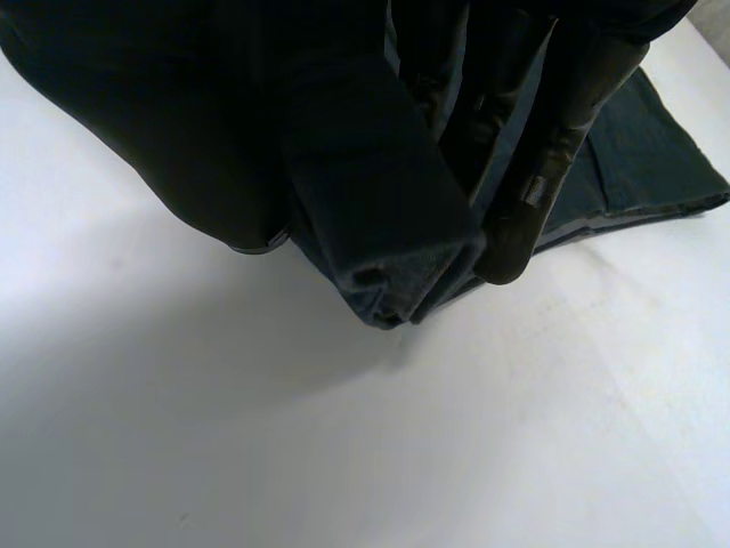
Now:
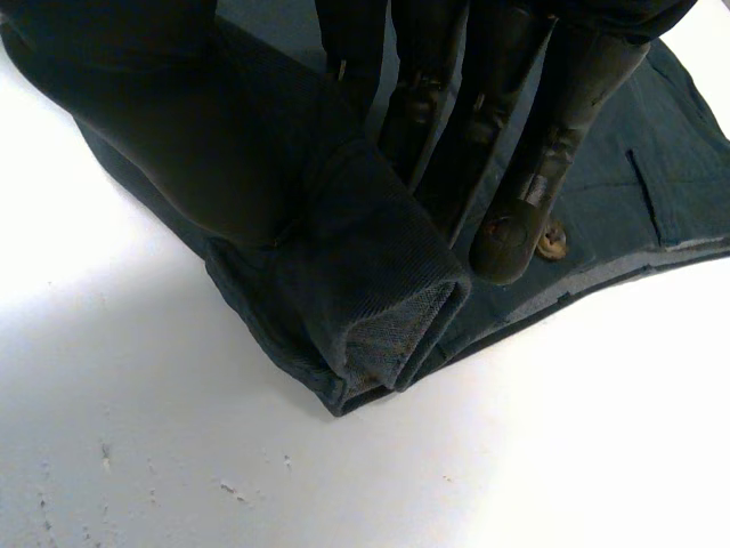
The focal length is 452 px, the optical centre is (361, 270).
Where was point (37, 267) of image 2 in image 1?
out of view
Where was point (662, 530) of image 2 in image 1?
out of view
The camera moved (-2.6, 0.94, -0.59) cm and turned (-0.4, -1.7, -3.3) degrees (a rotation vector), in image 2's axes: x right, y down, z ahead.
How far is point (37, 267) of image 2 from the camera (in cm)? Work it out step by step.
Match in image 1: out of view, so can't triangulate
Depth by eye ≈ 12.2 cm
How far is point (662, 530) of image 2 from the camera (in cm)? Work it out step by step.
Match in image 1: out of view, so can't triangulate
Depth by eye ≈ 16.9 cm
